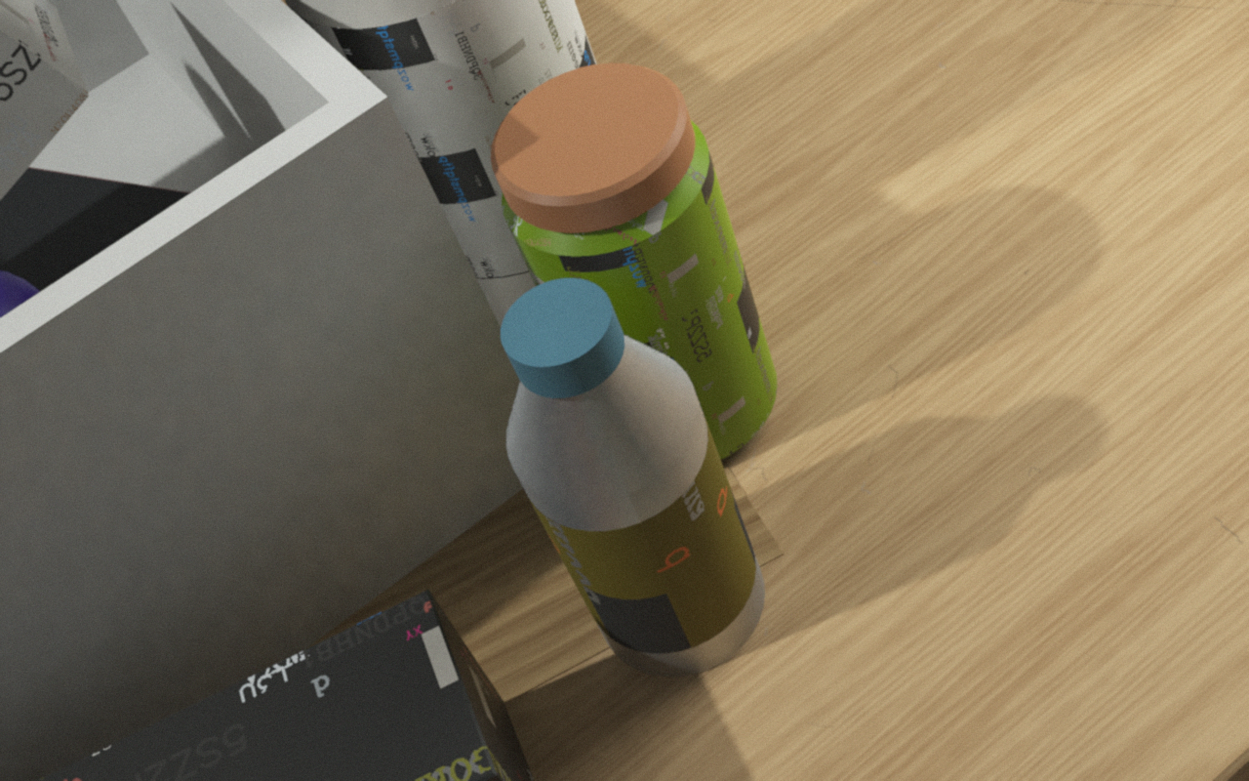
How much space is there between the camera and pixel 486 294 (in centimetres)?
58.1

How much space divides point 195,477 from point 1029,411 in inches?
10.51

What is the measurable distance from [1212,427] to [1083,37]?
0.197 metres

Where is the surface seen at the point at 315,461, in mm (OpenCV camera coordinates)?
(-96, 22, 498)

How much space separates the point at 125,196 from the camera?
71.1 centimetres

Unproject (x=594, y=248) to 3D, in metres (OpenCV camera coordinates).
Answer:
(-0.009, -0.041, 0.460)

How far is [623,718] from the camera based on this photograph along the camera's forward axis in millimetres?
494

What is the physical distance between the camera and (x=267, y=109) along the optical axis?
55.8cm

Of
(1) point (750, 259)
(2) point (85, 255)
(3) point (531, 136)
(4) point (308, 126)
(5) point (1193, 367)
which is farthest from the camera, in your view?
(2) point (85, 255)

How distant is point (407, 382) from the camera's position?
50.1 cm

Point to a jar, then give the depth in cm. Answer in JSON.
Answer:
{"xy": [639, 228], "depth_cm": 45.8}

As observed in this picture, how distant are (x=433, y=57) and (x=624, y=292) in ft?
0.323

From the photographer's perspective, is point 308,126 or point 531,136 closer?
point 308,126

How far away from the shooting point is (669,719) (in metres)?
0.490

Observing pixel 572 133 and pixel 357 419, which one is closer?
pixel 572 133

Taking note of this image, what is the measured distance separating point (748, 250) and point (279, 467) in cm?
20.7

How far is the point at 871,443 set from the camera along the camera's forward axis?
0.535 meters

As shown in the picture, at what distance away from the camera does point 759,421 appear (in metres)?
0.540
